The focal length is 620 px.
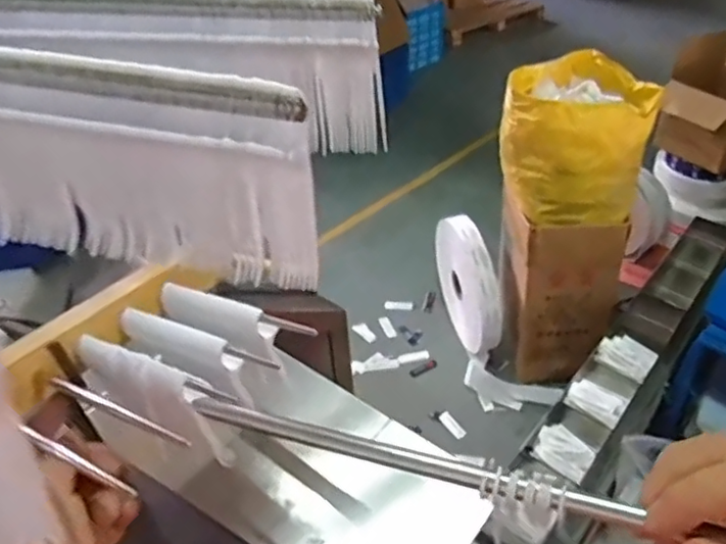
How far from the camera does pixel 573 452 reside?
115.8 centimetres

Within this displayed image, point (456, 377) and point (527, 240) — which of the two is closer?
point (527, 240)

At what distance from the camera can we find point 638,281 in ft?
6.784

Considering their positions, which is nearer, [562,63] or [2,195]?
[2,195]

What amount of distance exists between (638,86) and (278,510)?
1.345 meters

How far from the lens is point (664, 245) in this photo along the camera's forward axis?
2.059 metres

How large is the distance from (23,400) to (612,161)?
1.210 meters

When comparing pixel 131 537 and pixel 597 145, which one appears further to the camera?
pixel 597 145

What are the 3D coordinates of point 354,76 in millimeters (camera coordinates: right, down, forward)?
(-3, -94, 294)

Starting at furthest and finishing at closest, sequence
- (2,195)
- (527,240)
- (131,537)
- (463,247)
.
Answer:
1. (463,247)
2. (527,240)
3. (131,537)
4. (2,195)

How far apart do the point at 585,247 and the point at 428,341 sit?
63.3 centimetres

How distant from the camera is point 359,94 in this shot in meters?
0.299

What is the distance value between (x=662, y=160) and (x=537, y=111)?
0.963 meters

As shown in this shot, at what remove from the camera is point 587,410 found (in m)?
1.238

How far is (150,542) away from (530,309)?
1284 mm

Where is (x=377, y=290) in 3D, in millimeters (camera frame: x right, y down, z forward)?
(58, 56, 2059)

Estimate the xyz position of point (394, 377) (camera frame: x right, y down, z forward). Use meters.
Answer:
(0.100, 0.291, 1.776)

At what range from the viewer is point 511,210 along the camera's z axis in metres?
1.507

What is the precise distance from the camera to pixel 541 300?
1.549m

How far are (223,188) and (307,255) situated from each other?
3.7 centimetres

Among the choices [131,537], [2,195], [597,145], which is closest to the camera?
[2,195]

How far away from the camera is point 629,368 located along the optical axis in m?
1.318

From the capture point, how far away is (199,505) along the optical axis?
44.2cm
